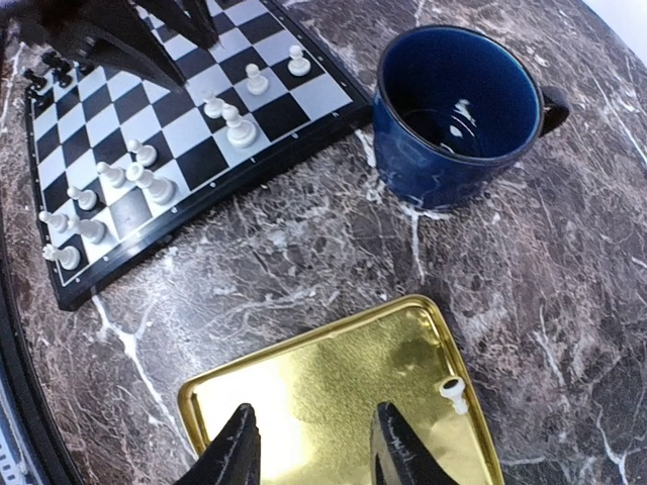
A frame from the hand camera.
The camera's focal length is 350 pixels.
fingertip-to-gold tray near 315,386 distance ... 11.2 centimeters
three-part fingertip move to the dark blue mug near 459,110 ... right 9.9 centimeters, up 7.8 centimeters, forward 17.0 centimeters
distance, fingertips to the white pawn near 147,154 ... 21.4 centimeters
